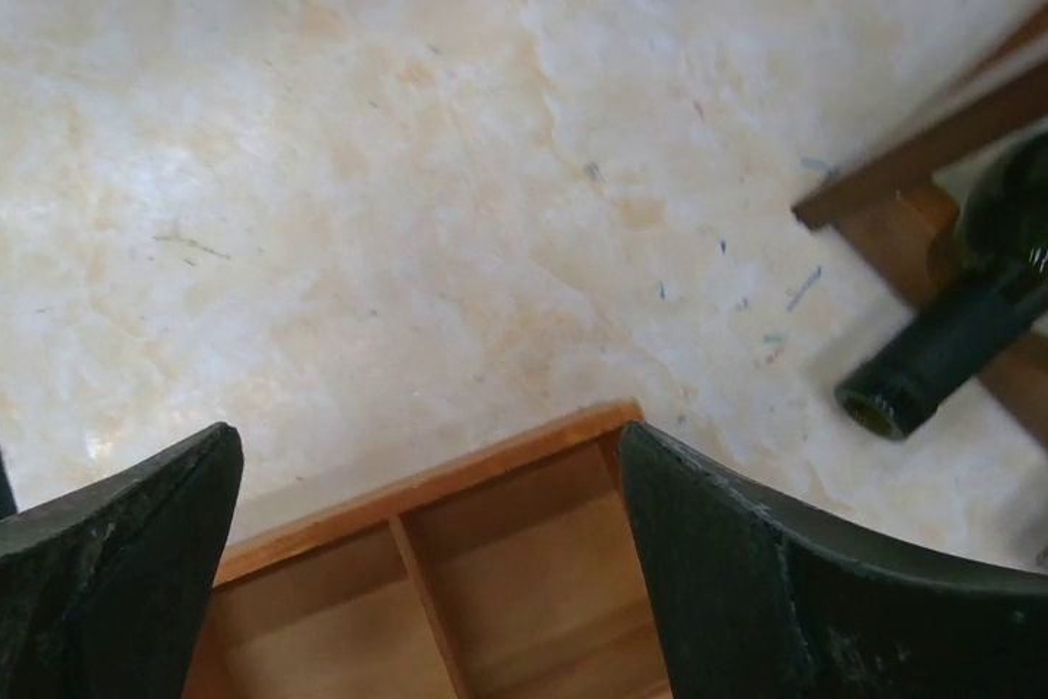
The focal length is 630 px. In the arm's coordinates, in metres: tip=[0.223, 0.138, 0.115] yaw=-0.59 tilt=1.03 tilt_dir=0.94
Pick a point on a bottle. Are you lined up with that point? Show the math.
Bottle: at (1006, 290)
Where the gripper would land if lowered straight down: (417, 445)
Offset right in the picture ~ 0.209 m
Offset up in the picture ~ 0.055 m
Picture right, in the arm's axes = (cos(yaw), sin(yaw)) = (cos(-0.59), sin(-0.59)) = (0.831, -0.556)
Picture up, in the arm's axes = (-sin(yaw), cos(yaw)) = (0.556, 0.831)
Move = offset right * picture right + offset up * picture up = 0.209 * (0.831, -0.556) + 0.055 * (0.556, 0.831) = (0.204, -0.070) m
Goal = tip + move = (0.223, 0.138) + (0.204, -0.070) = (0.427, 0.068) m
Length of the move = sqrt(0.204**2 + (-0.070)**2) = 0.216 m
Lined up (within 0.02 m)? 0.216 >= 0.02, so no
